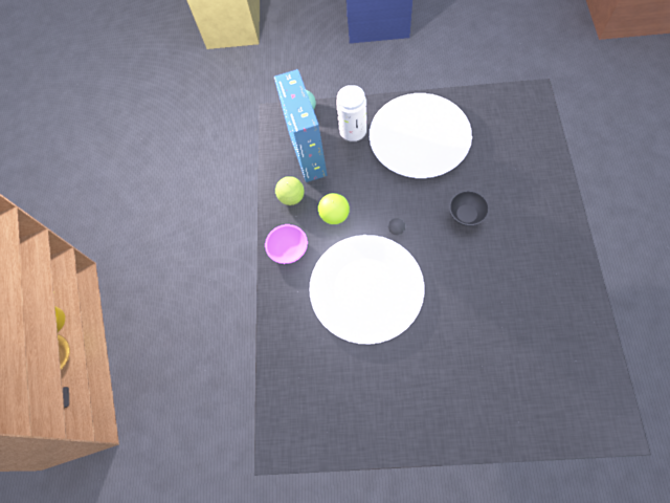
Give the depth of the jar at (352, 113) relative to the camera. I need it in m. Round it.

1.3 metres

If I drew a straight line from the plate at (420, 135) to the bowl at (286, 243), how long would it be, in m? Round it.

0.5 metres

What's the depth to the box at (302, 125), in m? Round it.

1.1 metres

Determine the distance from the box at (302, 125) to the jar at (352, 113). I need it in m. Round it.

0.2 metres

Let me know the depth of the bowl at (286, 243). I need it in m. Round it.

1.3 metres

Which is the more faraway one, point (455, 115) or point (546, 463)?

Point (546, 463)

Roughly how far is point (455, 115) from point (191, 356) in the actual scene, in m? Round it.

1.4 metres

